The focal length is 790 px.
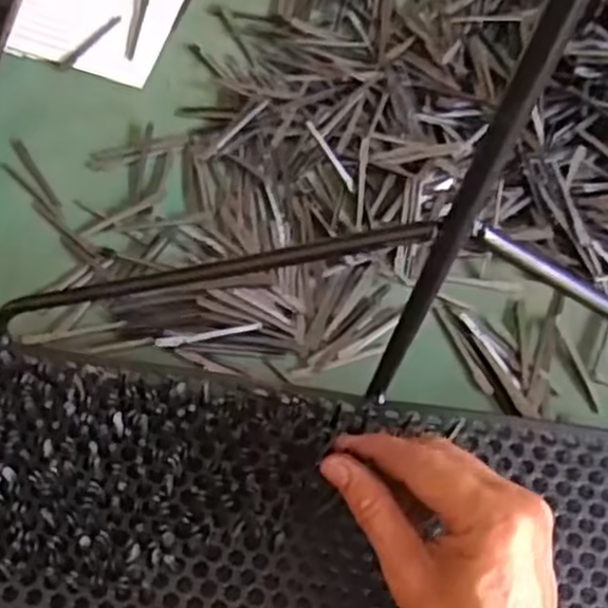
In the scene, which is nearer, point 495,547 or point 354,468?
point 495,547

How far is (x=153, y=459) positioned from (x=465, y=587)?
0.544 ft

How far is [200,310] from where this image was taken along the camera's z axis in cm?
51.5

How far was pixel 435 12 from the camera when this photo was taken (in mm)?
662

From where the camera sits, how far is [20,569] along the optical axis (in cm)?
36.3

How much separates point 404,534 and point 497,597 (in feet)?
0.144

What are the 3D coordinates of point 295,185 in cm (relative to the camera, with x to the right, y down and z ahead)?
(-0.7, -8.1, 57.1)

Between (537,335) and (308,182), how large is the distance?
185mm

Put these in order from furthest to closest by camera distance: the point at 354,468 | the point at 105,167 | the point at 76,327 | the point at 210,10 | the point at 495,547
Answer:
1. the point at 210,10
2. the point at 105,167
3. the point at 76,327
4. the point at 354,468
5. the point at 495,547

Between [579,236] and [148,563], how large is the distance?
0.355m

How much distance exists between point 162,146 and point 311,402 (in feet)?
0.837

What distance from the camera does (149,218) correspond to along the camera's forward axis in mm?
546

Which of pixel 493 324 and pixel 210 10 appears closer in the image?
pixel 493 324

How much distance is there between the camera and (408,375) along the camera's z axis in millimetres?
509

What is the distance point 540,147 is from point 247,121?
20.4cm

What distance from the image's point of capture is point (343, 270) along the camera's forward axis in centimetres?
53.8

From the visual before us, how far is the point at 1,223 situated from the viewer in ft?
1.741

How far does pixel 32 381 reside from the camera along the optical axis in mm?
398

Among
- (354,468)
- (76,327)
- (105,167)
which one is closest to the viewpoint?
(354,468)

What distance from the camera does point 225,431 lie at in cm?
39.9

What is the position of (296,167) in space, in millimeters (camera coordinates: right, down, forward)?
(-7, -94, 576)

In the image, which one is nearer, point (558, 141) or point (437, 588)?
point (437, 588)

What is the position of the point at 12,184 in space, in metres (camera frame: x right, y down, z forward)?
(-0.204, -0.083, 0.548)
